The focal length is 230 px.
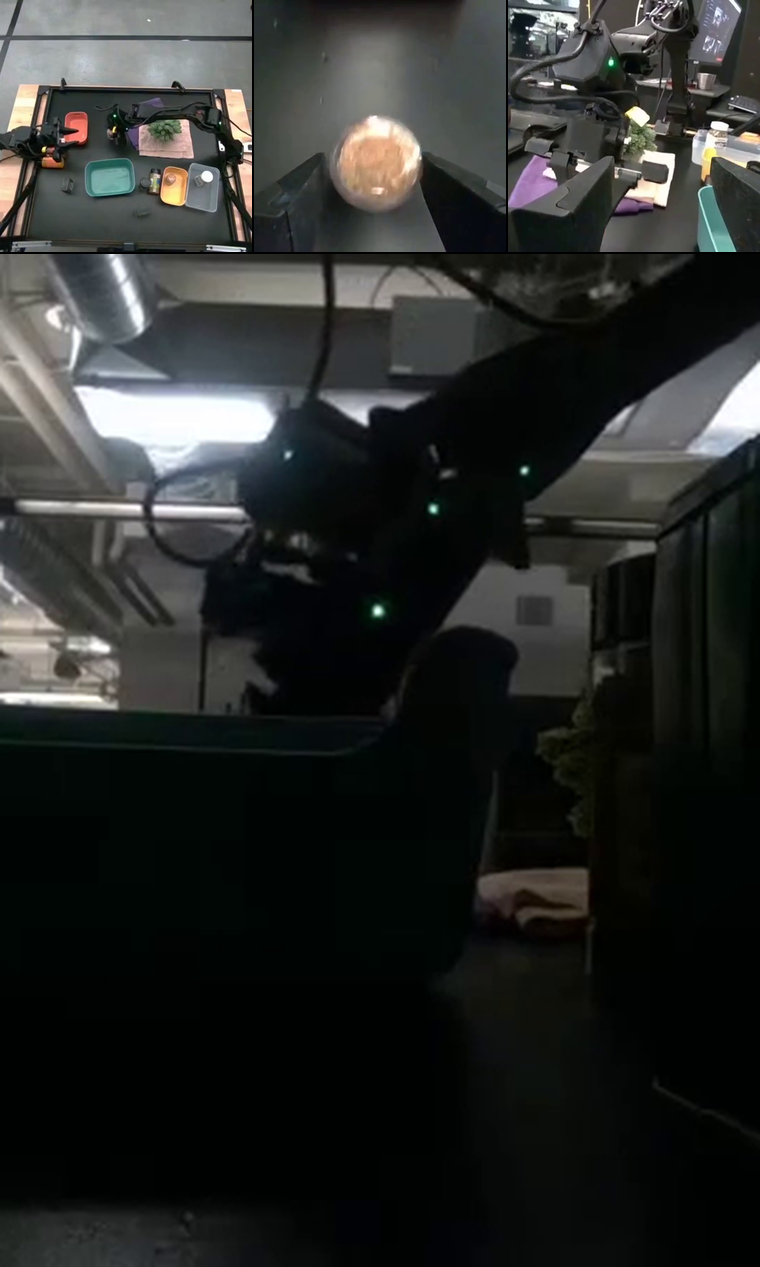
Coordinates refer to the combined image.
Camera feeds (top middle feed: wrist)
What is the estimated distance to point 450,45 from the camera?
171 mm

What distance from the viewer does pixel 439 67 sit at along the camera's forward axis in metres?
0.166

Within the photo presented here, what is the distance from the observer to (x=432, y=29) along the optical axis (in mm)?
172

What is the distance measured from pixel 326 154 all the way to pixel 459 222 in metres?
0.089

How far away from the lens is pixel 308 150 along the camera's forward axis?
142 millimetres

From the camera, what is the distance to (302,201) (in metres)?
0.068

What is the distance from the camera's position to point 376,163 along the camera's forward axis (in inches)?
3.92

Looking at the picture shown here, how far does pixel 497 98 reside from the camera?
167 mm

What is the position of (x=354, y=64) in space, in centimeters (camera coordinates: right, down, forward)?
(-1.8, -4.3, 15.8)

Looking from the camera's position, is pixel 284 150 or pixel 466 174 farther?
pixel 284 150

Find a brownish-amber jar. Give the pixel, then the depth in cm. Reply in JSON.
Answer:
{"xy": [376, 162], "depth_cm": 10.0}

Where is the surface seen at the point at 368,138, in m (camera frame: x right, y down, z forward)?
(-0.005, 0.006, 0.101)

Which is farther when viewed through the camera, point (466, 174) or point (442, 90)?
point (442, 90)

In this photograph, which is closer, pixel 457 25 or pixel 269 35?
pixel 269 35

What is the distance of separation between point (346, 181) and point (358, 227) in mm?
54

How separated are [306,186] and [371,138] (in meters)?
0.039

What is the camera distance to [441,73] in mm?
166

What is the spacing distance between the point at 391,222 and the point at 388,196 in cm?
5.1
